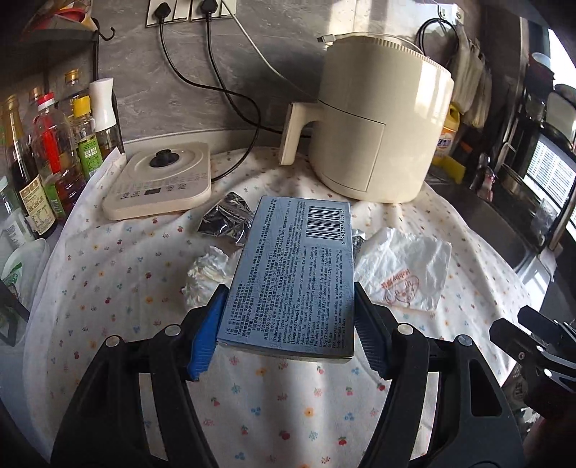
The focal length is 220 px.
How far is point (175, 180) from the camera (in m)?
0.289
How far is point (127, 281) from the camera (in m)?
0.185
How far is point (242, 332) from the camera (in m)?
0.090
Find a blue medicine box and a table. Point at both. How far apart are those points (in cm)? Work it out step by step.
Blue medicine box: pixel (291, 274), depth ~ 11.1 cm
Table: pixel (107, 288), depth ~ 17.1 cm
Difference across the image ~ 19.6 cm
Depth difference = 17.1 - 11.1 = 6.0 cm
Straight-line distance = sqrt(difference across the image**2 + depth difference**2) = sqrt(19.6**2 + 6.0**2) = 20.5 cm
